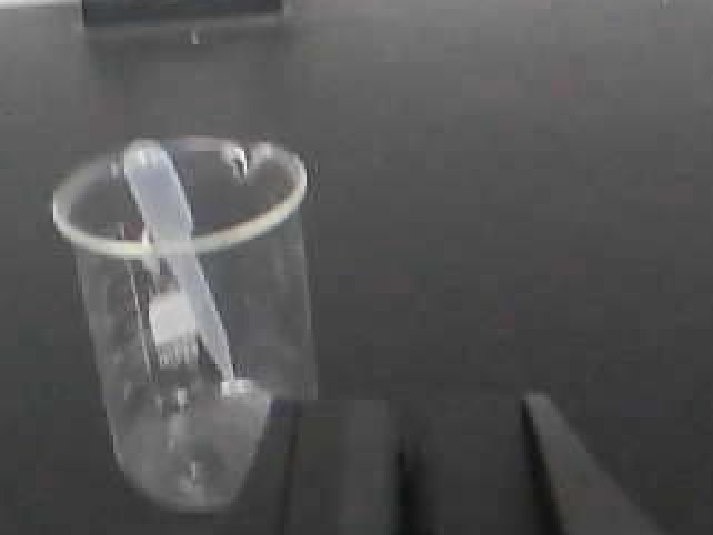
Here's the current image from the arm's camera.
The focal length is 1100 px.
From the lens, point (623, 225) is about 48.9 cm away.
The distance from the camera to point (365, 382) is 40.3 cm.
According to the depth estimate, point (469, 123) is 60.4 cm from the camera.
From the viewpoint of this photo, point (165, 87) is 69.1 cm away.
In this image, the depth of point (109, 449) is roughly 38.6 cm.
